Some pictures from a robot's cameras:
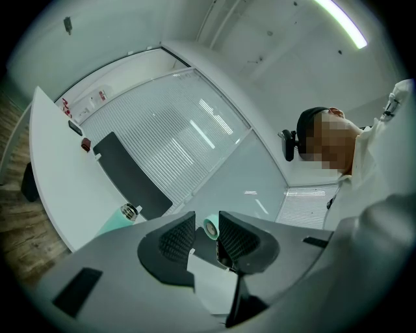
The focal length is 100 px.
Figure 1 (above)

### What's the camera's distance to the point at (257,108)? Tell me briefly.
1503 millimeters from the camera.

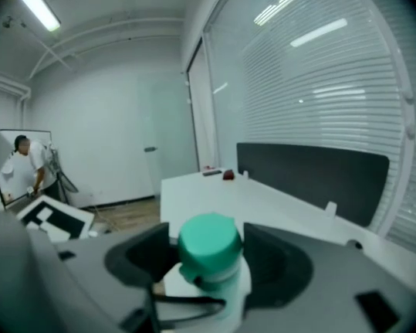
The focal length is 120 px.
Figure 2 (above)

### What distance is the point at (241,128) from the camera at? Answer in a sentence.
Its depth is about 827 millimeters.

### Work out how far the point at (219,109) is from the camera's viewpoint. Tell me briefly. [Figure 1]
Somewhere near 1162 millimeters.

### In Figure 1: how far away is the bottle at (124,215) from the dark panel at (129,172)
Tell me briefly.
Close to 577 millimeters.

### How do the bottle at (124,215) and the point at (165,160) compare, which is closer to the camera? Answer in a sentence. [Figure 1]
The bottle at (124,215) is closest.

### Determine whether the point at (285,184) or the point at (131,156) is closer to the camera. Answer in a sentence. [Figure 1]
I'd say the point at (131,156).

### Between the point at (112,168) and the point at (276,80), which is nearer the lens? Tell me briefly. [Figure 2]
The point at (276,80), it seems.

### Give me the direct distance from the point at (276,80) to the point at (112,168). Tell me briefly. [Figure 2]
2622 millimeters

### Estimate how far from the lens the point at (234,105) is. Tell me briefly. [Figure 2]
About 829 millimeters.

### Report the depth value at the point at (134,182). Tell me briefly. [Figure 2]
Maybe 2032 millimeters.

